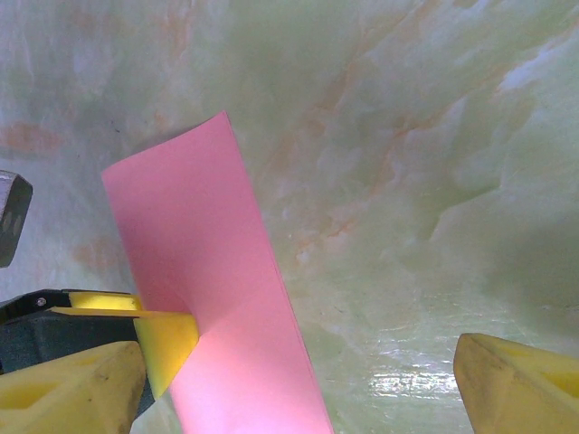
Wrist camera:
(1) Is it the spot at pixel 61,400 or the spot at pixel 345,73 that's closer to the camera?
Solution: The spot at pixel 61,400
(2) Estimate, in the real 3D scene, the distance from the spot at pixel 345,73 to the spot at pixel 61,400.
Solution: 4.9 inches
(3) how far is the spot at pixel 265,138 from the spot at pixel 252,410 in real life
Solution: 5.6 inches
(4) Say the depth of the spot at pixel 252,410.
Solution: 7.4 inches
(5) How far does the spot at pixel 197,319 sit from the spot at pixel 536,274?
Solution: 6.7 inches
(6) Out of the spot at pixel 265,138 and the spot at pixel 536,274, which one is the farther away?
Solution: The spot at pixel 265,138
